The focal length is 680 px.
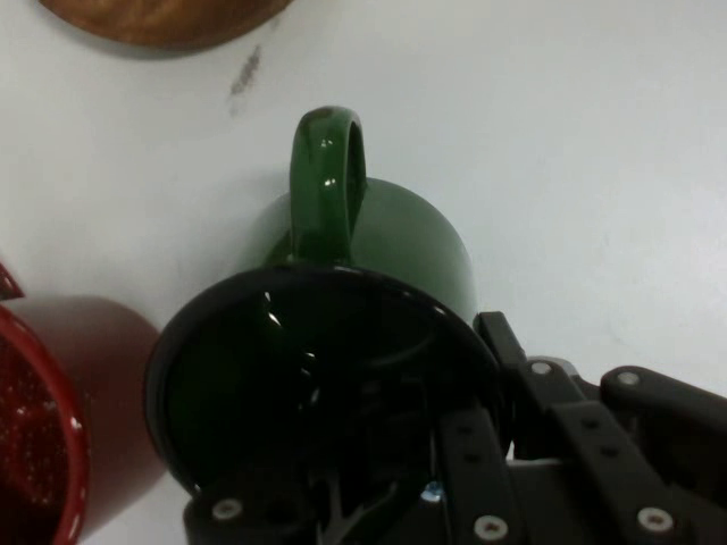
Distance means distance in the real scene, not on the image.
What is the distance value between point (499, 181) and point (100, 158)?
0.160m

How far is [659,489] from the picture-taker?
0.099 meters

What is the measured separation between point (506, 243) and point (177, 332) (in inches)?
5.85

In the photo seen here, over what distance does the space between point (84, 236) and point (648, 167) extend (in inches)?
8.70

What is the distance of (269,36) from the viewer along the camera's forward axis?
0.901ft

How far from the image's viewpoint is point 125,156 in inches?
11.03

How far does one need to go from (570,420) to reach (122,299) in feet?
0.681

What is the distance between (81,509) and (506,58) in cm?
21.0

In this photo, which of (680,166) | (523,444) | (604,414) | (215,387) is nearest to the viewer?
(604,414)

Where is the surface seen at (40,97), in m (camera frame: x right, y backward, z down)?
(-0.133, -0.285, -0.072)

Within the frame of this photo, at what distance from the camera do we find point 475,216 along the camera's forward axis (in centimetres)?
26.3

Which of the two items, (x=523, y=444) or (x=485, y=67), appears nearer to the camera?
(x=523, y=444)

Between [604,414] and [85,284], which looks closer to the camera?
[604,414]

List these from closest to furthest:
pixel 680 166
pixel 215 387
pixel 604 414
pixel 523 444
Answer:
pixel 604 414 < pixel 523 444 < pixel 215 387 < pixel 680 166

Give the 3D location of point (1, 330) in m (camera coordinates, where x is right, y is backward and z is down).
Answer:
(-0.102, -0.194, 0.017)

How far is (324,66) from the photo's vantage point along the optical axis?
27.1cm

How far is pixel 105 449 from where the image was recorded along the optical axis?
8.16 inches

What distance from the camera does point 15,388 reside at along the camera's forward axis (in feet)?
0.902

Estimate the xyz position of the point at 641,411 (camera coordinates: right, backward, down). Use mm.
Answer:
(55, -138, 28)

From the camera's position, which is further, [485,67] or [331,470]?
[485,67]

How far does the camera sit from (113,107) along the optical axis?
281mm

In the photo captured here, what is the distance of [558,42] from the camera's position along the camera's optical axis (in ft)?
0.854
